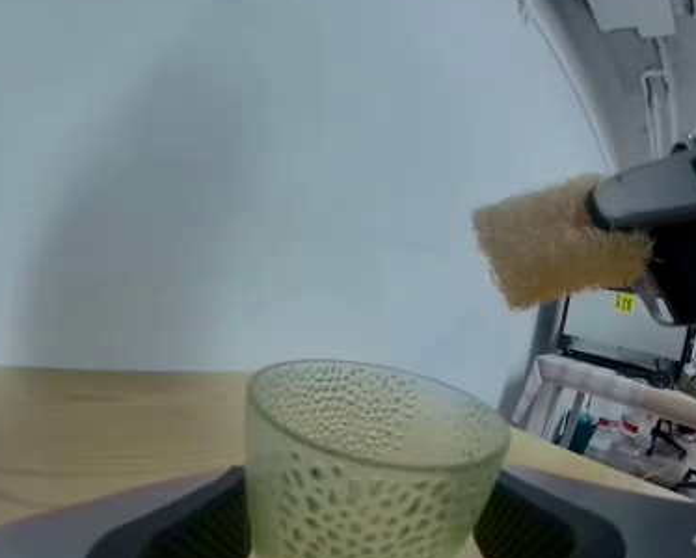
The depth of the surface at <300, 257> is sixteen inches.
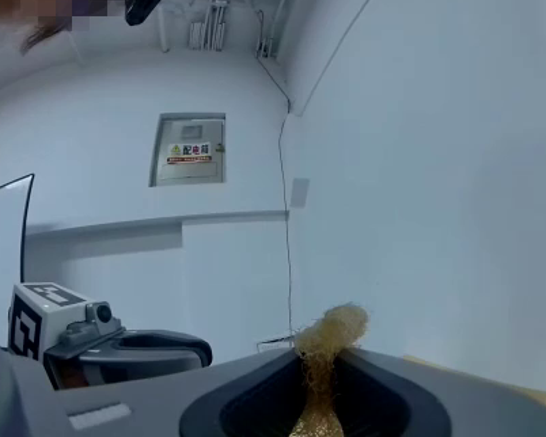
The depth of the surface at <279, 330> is forty-four inches.
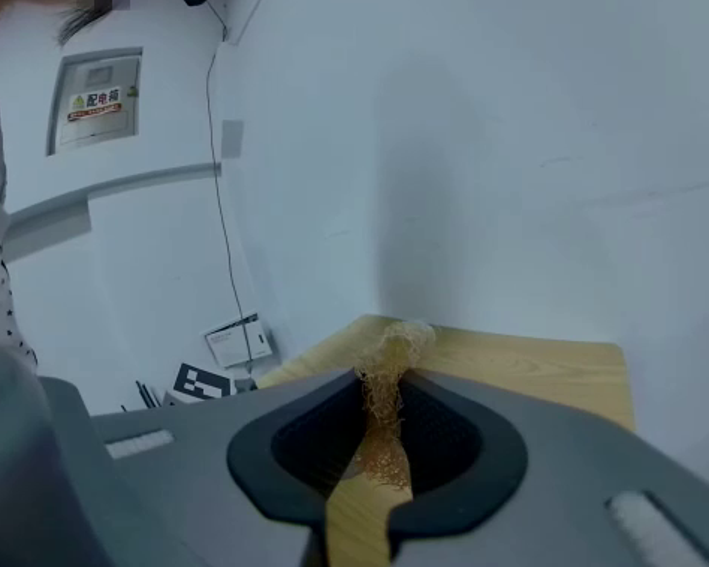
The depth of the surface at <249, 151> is thirty-four inches.
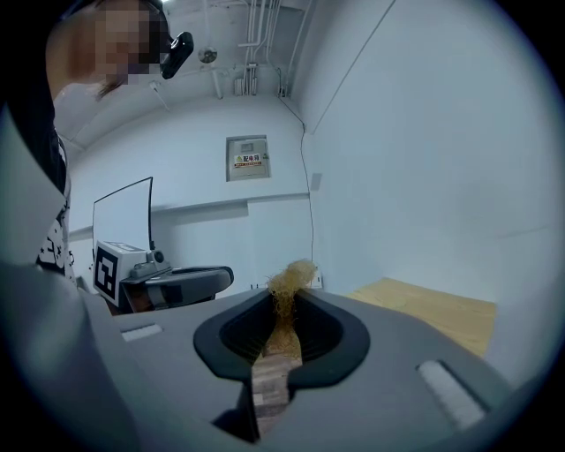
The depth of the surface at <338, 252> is forty-four inches.
